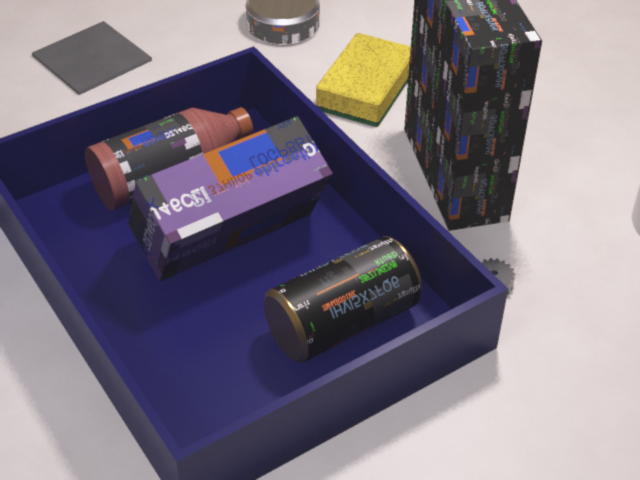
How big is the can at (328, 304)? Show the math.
Physical size ≈ 13.3 cm
Edges: (272, 333), (414, 262)
Size in pixels = √((414 − 272)² + (333 − 262)²) = 159 px
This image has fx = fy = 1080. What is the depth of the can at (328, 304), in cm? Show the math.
Depth = focal length × physical size ÷ size in pixels = 1080 × 13.3 ÷ 159 = 90.3 cm
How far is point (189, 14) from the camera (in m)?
1.276
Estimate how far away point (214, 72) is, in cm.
108.4
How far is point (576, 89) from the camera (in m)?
1.177
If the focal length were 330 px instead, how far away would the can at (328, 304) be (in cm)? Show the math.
Depth = focal length × physical size ÷ size in pixels = 330 × 13.3 ÷ 159 = 27.6 cm
